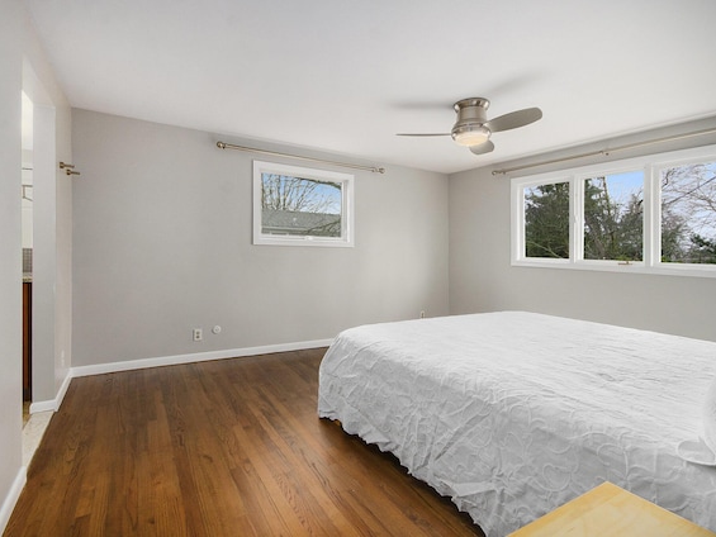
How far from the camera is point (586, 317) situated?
13.6ft

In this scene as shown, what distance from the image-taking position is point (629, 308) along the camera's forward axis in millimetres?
3844

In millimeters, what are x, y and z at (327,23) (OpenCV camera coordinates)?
(-166, -1308, 1998)

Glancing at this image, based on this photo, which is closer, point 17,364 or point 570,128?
point 17,364

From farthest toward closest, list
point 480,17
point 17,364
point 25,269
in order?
point 25,269 → point 480,17 → point 17,364

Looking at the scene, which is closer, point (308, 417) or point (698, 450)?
point (698, 450)

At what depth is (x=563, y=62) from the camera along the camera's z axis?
2442 mm

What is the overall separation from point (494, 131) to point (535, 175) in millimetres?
2110

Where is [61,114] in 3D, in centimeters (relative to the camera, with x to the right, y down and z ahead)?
(-223, -116, 271)

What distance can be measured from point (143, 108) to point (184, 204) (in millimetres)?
890

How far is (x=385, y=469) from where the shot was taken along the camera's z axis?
1925 millimetres

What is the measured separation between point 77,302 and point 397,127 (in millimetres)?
3274

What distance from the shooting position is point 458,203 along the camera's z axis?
218 inches

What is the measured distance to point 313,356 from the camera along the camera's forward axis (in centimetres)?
402

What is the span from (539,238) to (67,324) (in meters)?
4.95

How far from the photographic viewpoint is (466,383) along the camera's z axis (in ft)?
5.35

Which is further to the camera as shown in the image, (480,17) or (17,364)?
(480,17)

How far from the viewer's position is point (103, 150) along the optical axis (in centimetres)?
321

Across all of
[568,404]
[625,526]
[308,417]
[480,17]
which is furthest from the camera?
[308,417]

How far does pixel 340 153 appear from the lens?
454cm

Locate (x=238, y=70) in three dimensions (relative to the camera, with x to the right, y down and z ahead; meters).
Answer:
(-0.80, -1.33, 2.49)

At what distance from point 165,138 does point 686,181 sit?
4.88 meters

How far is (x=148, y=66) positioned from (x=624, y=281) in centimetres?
454
